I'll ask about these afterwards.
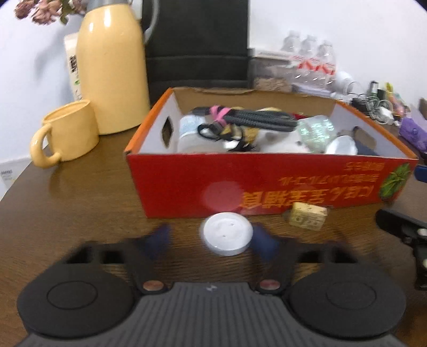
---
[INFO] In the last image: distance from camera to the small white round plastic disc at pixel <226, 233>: 15.4 cm
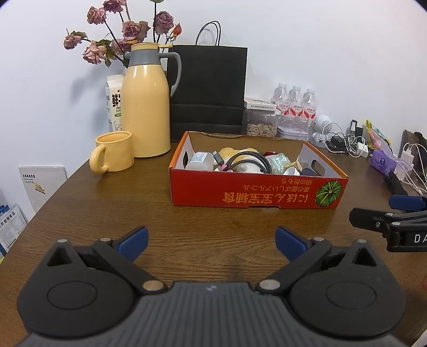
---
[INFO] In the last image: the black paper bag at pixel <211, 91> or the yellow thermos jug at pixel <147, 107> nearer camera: The yellow thermos jug
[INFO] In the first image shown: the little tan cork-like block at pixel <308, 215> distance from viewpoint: 15.9 cm
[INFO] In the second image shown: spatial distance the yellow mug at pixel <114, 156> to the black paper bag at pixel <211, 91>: 36.1 cm
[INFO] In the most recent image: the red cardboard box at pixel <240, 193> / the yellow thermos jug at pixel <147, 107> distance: 32.5 cm
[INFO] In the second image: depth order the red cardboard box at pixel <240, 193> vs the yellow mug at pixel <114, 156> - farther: The yellow mug
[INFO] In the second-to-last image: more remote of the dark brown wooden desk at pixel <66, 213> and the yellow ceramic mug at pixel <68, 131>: The yellow ceramic mug
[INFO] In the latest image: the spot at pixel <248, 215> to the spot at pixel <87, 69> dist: 80.7 cm
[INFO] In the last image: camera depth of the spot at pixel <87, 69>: 60.4 cm
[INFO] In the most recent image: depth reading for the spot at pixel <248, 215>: 32.8 cm
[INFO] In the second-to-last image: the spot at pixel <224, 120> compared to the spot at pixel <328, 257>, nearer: The spot at pixel <328, 257>
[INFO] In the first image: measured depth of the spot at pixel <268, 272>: 6.8 cm
